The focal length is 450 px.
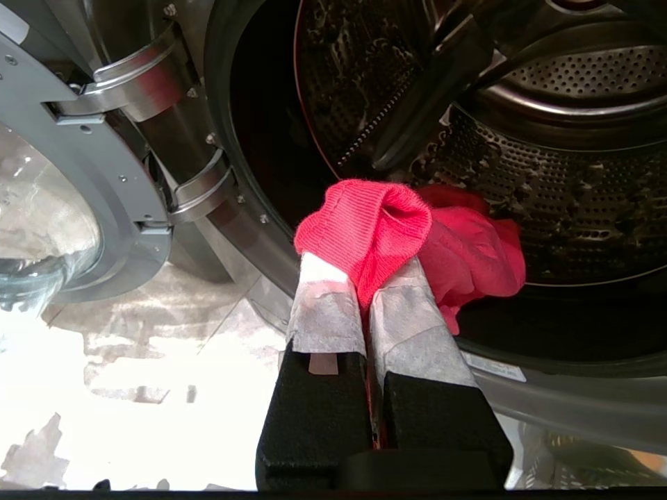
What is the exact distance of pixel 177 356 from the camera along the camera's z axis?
3.072 ft

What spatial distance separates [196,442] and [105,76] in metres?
0.722

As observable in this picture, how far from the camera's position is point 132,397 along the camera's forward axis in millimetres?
904

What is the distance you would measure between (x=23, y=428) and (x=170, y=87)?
87.8 cm

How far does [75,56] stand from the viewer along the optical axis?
1.099ft

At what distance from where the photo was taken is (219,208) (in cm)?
51.2

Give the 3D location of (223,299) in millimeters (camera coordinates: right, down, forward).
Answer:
(-221, 99, 889)

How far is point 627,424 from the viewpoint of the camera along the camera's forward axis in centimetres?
42.8

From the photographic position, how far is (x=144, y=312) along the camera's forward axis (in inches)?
38.88

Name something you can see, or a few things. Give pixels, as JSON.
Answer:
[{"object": "perforated steel drum", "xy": [601, 173]}, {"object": "red-pink garment", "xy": [400, 235]}]

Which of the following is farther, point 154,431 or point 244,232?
point 154,431

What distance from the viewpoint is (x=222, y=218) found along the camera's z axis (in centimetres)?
52.9

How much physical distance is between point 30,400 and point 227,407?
1.423ft

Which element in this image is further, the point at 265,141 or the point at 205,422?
the point at 205,422

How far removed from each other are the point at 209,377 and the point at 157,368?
0.386 ft

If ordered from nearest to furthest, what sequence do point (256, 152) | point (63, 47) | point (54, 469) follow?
1. point (63, 47)
2. point (256, 152)
3. point (54, 469)

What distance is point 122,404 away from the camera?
899 mm

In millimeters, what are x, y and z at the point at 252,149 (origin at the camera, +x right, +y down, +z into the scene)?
(-84, -103, 458)
